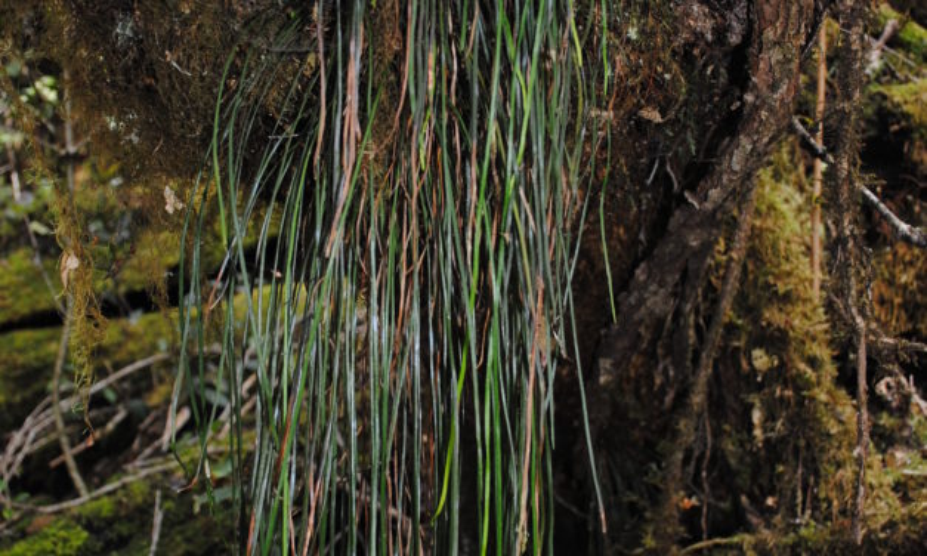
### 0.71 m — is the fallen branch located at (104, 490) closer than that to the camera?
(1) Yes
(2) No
(2)

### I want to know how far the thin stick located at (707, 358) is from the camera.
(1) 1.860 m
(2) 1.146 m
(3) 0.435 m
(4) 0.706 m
(2)

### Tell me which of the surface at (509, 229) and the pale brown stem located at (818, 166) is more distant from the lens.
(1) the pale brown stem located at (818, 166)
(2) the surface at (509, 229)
(1)

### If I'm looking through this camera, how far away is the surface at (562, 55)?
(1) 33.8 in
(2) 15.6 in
(1)

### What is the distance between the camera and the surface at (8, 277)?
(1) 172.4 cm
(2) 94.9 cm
(1)

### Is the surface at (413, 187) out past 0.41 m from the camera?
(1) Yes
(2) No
(1)

